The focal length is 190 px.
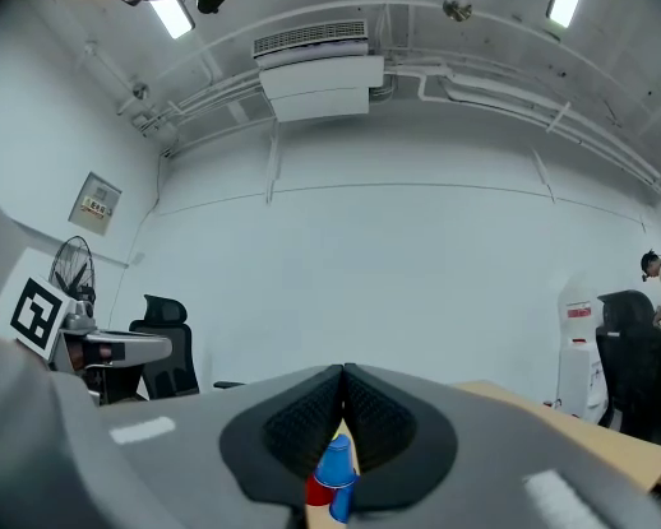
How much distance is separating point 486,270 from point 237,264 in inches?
72.53

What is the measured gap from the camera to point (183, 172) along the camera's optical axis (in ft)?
6.530

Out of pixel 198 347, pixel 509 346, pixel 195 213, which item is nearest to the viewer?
pixel 509 346

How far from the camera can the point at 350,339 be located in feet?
3.763

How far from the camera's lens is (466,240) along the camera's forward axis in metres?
1.181

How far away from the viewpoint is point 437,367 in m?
0.994

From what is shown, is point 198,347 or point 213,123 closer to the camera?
point 198,347

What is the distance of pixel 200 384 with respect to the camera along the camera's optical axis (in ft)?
4.047

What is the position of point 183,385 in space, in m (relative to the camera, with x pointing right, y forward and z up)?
(-0.891, 0.885, -0.712)

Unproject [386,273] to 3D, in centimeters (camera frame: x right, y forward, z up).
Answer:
(36.2, 122.6, -5.8)

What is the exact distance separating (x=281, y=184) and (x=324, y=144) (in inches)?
22.62

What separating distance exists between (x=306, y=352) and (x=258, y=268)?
2.306 feet

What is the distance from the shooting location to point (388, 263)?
124.1 centimetres

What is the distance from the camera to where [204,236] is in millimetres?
1617

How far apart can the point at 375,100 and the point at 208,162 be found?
1920 mm

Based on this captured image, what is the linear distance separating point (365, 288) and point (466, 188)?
116.8 centimetres

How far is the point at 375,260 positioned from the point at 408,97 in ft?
6.424

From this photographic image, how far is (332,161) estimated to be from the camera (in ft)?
5.217

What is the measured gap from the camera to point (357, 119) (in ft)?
5.646

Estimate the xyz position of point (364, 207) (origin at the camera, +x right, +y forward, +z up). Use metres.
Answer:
(0.250, 1.395, 0.431)

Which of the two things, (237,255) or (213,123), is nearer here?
(237,255)

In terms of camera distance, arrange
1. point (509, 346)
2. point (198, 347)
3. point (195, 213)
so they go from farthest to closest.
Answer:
point (195, 213)
point (198, 347)
point (509, 346)

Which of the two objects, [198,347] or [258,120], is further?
[258,120]
